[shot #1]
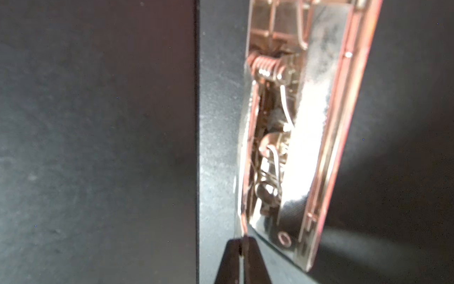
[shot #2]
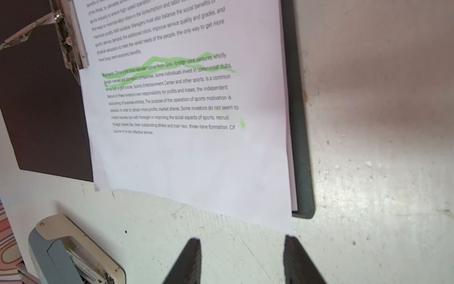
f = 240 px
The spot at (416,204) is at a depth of 0.123 m.
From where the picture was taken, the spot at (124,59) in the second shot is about 0.208 m away.
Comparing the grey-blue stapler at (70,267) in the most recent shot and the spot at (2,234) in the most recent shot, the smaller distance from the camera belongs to the grey-blue stapler at (70,267) in the most recent shot.
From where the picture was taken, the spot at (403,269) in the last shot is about 0.138 m away.
